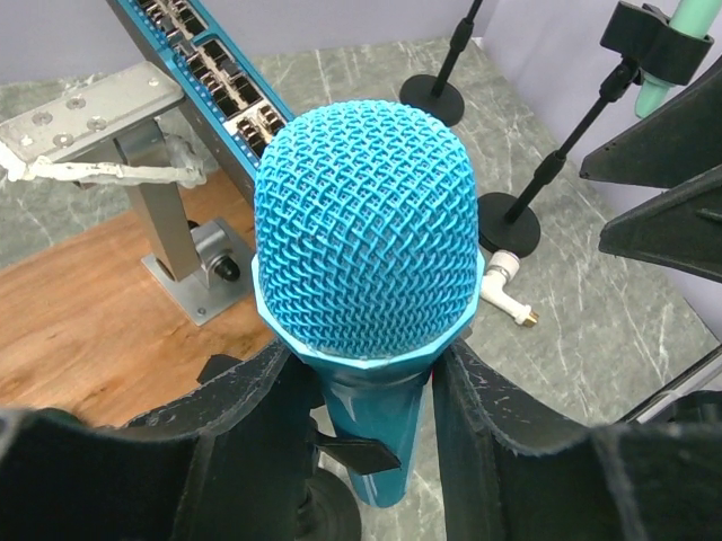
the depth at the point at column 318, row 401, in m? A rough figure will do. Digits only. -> 0.13
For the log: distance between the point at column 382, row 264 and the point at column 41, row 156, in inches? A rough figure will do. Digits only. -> 11
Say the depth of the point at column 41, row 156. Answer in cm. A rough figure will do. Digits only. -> 28
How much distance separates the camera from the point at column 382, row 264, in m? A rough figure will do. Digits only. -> 0.09
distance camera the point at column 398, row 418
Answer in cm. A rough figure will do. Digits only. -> 13
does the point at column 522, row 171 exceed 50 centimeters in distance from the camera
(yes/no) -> Yes.
